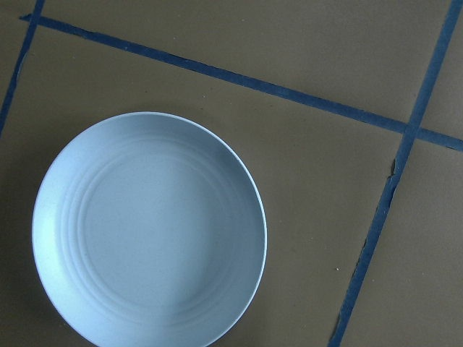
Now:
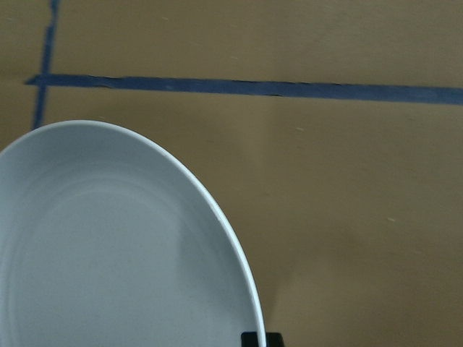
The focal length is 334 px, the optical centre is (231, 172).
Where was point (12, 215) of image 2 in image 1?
out of view
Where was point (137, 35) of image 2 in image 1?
out of view
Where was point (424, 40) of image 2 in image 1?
[265, 45]
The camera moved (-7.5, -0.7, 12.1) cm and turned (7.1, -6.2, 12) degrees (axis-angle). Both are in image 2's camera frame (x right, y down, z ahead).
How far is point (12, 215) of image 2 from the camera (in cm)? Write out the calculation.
Match in image 1: out of view, so can't triangulate
Depth ≈ 21.7 cm
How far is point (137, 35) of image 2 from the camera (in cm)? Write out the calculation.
Match in image 1: out of view, so can't triangulate
Depth ≈ 26.2 cm
